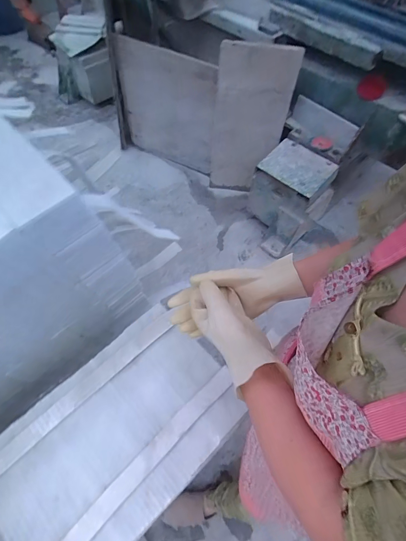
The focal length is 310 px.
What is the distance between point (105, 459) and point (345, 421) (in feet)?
1.660

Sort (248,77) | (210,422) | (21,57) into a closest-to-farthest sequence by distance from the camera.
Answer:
(210,422) < (248,77) < (21,57)

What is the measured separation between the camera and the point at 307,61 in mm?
1221

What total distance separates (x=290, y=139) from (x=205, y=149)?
0.515 metres

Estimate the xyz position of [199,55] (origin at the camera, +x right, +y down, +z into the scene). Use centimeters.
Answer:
(-1.2, -83.0, 121.5)

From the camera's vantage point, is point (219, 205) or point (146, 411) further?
point (219, 205)

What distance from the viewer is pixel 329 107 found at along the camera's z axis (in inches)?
51.67

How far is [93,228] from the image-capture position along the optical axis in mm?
583

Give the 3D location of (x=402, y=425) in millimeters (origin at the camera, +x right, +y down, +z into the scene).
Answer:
(120, 93, 189)

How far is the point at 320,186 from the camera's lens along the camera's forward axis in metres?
1.269

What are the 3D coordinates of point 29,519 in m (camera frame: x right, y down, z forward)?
(-0.300, 0.430, 0.543)

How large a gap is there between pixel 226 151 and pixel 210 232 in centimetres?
40.2

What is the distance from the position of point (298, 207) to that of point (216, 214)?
45.9 cm

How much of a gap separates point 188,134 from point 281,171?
0.649 metres

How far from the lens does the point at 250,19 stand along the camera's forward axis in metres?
1.221

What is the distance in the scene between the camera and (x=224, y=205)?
168.8 centimetres

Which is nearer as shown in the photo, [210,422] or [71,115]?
[210,422]

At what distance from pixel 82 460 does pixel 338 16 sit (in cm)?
165.3

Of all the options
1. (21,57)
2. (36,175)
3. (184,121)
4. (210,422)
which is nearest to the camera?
(36,175)

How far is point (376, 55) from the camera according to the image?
1.078m

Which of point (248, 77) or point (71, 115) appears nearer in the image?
point (248, 77)

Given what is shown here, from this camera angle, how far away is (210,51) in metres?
1.205

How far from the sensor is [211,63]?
122.9cm
